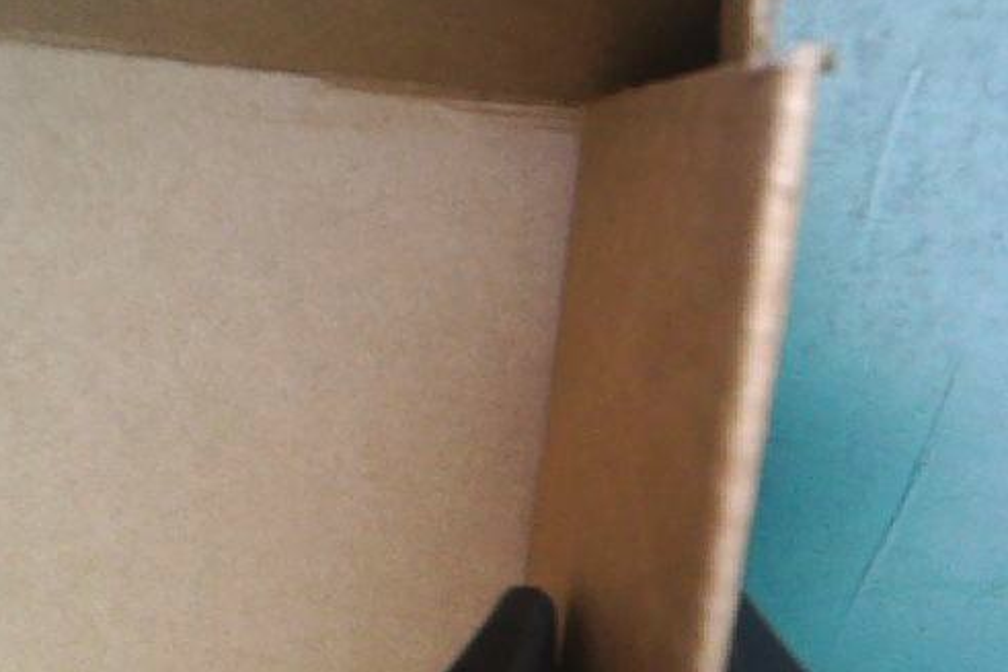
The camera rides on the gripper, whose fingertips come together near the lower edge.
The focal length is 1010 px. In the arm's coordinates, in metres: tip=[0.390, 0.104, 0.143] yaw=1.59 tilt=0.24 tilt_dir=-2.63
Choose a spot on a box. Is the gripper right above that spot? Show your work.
Box: at (376, 264)
Going straight down, the gripper lands at: (623, 665)
Offset right in the image: about -0.049 m
Offset up in the image: about 0.046 m
Image right, in the arm's axes = (cos(yaw), sin(yaw)) = (cos(1.59), sin(1.59)) = (-0.019, 1.000)
Image up, in the arm's axes = (-sin(yaw), cos(yaw)) = (-1.000, -0.019)
Move = offset right * image right + offset up * image up = -0.049 * (-0.019, 1.000) + 0.046 * (-1.000, -0.019) = (-0.045, -0.050) m
Goal = tip + move = (0.390, 0.104) + (-0.045, -0.050) = (0.345, 0.054) m
Length of the move = sqrt((-0.045)^2 + (-0.050)^2) = 0.067 m
Lined up (within 0.02 m)? 0.067 >= 0.02, so no
